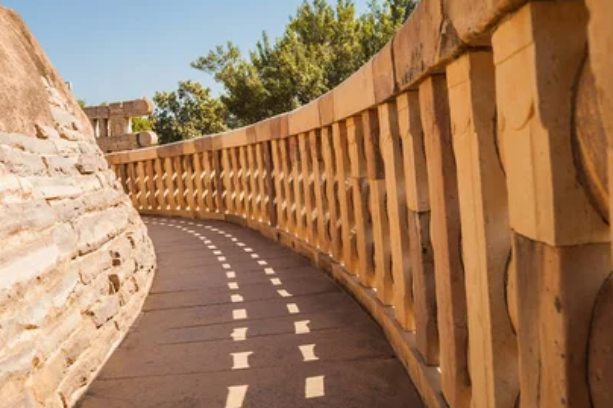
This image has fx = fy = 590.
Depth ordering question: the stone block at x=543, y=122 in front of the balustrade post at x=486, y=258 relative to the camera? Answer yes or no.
yes
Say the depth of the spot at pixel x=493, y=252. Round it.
189 centimeters
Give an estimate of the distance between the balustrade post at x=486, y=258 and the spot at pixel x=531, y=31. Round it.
75 centimeters
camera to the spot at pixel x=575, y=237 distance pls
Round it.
148 centimeters
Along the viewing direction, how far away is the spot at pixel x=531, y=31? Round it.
151 centimeters
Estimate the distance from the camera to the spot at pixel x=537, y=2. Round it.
152 centimeters
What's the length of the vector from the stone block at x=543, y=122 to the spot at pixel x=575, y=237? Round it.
30 centimeters
